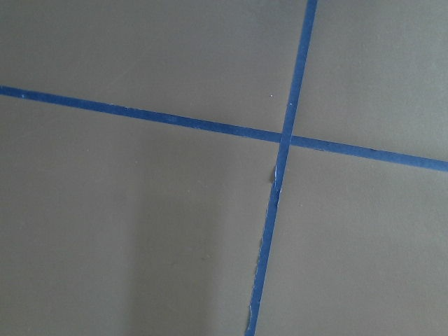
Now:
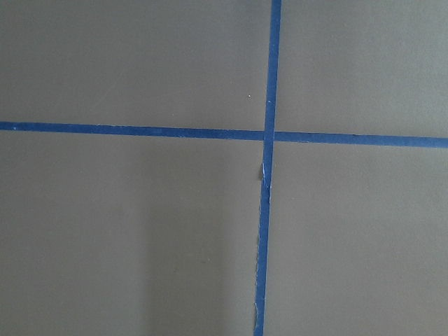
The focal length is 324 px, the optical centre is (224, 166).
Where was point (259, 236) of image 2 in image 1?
[262, 239]
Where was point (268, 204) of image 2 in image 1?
[276, 208]
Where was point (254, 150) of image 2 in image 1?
[269, 151]
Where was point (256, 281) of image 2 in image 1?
[253, 283]
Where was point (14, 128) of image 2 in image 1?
[22, 96]
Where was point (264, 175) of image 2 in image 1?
[276, 178]
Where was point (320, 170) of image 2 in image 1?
[333, 180]
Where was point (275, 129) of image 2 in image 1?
[293, 133]
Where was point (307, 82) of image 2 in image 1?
[332, 89]
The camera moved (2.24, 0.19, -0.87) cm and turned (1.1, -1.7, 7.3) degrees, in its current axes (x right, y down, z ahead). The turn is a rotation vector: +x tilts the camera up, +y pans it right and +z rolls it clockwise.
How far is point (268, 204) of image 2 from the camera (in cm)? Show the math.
Match in image 1: (276, 208)
Lens distortion: small
Without the rotation = (276, 208) rotated by (-1.1, 1.7, -7.3) degrees = (291, 207)
Parallax in x = 291 − 268 = 23 px
Pixels from centre = 291 − 224 = 67 px
Depth = (focal length × move right − pixels from centre × move ahead) / parallax = (324 × 2.24 − 67 × (-0.87)) / 23 = (725.76 − (-58.29)) / 23 = 784.05 / 23 = 34.1 cm
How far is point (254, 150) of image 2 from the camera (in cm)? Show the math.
Match in image 1: (269, 151)
Lens distortion: small
Without the rotation = (269, 151) rotated by (-1.1, 1.7, -7.3) degrees = (277, 151)
Parallax in x = 277 − 254 = 23 px
Pixels from centre = 277 − 224 = 53 px
Depth = (focal length × move right − pixels from centre × move ahead) / parallax = (324 × 2.24 − 53 × (-0.87)) / 23 = (725.76 − (-46.11)) / 23 = 771.87 / 23 = 33.6 cm
